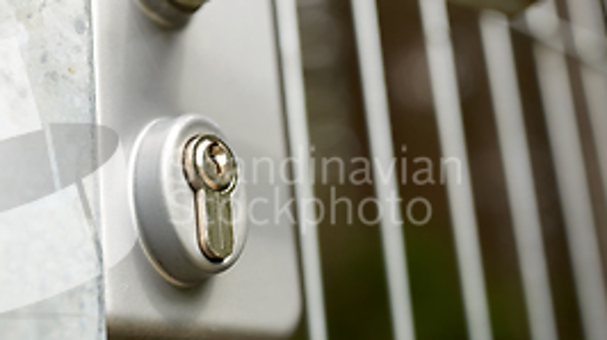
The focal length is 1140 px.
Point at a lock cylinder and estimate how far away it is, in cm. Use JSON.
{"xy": [188, 199], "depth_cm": 34.7}
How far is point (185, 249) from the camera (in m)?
0.34
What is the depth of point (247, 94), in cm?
41.6
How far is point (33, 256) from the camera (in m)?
0.29
